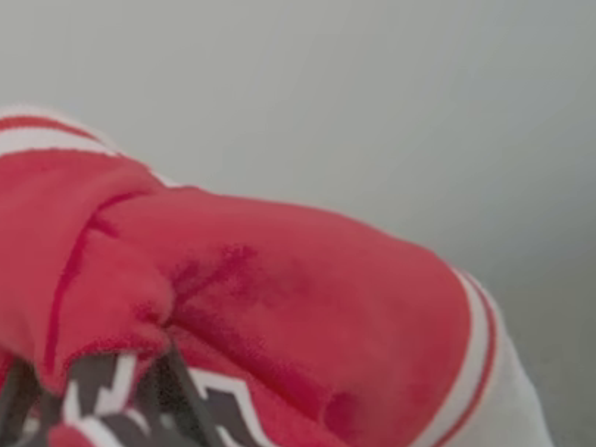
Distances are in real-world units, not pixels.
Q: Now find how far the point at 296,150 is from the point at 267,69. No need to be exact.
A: 0.07 m
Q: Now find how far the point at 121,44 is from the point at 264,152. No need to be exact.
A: 0.13 m
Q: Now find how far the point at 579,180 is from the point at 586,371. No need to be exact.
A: 0.18 m
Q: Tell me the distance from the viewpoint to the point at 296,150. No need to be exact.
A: 0.54 m
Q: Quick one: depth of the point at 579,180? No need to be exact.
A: 0.65 m
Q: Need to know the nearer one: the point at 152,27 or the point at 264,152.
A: the point at 152,27
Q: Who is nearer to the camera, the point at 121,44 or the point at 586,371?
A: the point at 121,44
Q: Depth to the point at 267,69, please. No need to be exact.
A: 0.50 m
